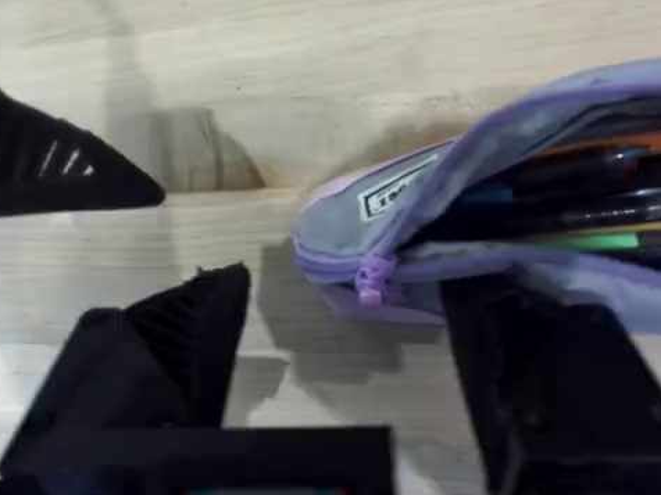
* **camera depth of the pens at (613, 207):** 21.3 cm
* **shallower of the bag at (543, 179) and the surface at (315, 103):** The bag at (543, 179)
* **farthest of the surface at (43, 182) and the surface at (518, 89):** The surface at (518, 89)
* **the bag at (543, 179) / the surface at (61, 31) distance:** 28.4 cm
* **the surface at (596, 32) depth value:** 23.7 cm
* **the surface at (61, 31) camera range:** 30.3 cm
* **the surface at (383, 31)/the surface at (172, 351) closer to camera:** The surface at (172, 351)
